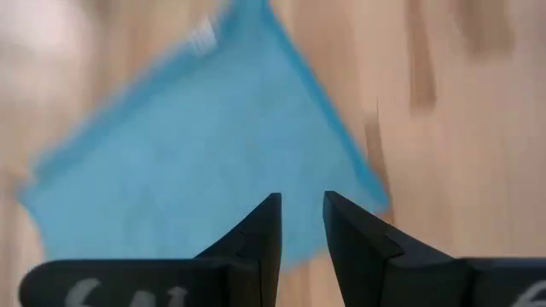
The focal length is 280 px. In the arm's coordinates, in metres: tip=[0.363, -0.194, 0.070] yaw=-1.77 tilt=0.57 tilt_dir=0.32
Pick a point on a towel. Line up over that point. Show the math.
Towel: at (197, 162)
Where the gripper would land: (326, 200)
Error right in the image ≈ -0.100 m
Error up in the image ≈ 0.030 m
Image right, in the arm's axes = (cos(yaw), sin(yaw)) = (cos(-1.77), sin(-1.77)) = (-0.198, -0.980)
Image up, in the arm's axes = (-sin(yaw), cos(yaw)) = (0.980, -0.198)
Move = error right × image right + error up × image up = -0.100 × (-0.198, -0.980) + 0.030 × (0.980, -0.198) = (0.049, 0.092) m
Target = tip + move = (0.363, -0.194) + (0.049, 0.092) = (0.412, -0.102) m
Distance to move = √(0.049² + 0.092²) = 0.104 m
Lined up before moving (within 0.02 m)? 0.104 ≥ 0.02, so no
